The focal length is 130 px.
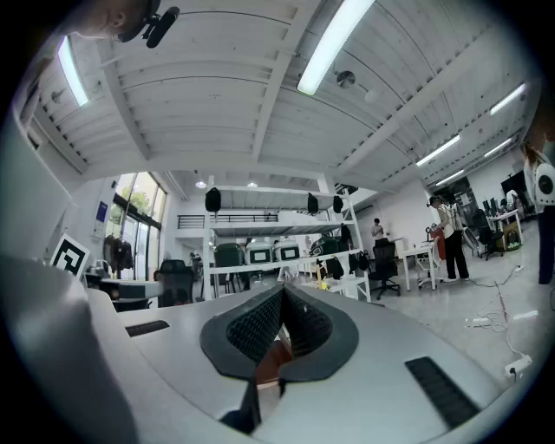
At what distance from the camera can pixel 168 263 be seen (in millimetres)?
1281

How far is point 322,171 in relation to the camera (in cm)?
265.7

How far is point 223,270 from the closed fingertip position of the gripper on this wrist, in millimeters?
1182

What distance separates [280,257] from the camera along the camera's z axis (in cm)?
145.1

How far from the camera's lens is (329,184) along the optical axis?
2.533 metres

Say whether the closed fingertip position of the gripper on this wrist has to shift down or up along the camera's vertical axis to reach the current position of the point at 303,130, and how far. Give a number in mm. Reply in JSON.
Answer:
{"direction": "up", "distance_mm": 1497}

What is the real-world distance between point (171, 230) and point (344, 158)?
7411 mm

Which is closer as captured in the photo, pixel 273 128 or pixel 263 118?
pixel 263 118

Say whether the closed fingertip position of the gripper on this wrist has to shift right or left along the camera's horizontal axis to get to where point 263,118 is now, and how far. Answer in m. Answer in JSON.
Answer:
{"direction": "left", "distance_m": 0.259}

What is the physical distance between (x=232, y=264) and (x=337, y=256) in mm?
1214

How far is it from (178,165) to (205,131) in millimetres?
736

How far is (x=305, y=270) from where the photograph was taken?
487.1 centimetres

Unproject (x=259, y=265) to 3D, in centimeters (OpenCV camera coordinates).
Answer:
(-23.0, 42.8, 119.7)

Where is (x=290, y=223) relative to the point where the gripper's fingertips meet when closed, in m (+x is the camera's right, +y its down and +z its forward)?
(0.086, -0.025, 1.352)

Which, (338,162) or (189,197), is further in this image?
(189,197)

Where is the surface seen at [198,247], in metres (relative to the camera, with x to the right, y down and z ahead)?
(-4.041, 1.264, 5.467)

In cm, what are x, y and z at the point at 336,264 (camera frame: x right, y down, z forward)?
(61.8, 51.6, 142.9)

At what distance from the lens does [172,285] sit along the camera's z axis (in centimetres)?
119.5

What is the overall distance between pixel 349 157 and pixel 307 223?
202.1 centimetres

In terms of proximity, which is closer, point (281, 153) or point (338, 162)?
point (281, 153)

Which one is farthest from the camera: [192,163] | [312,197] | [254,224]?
[192,163]

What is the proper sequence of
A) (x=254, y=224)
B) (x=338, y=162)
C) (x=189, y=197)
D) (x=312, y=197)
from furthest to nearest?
(x=189, y=197), (x=338, y=162), (x=312, y=197), (x=254, y=224)

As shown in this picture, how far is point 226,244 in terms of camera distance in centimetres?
132.2

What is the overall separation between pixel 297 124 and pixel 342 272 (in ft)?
7.057

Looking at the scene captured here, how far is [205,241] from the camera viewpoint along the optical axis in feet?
3.612

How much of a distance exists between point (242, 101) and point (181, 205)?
6.465 meters

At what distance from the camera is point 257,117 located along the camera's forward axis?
60.00 inches
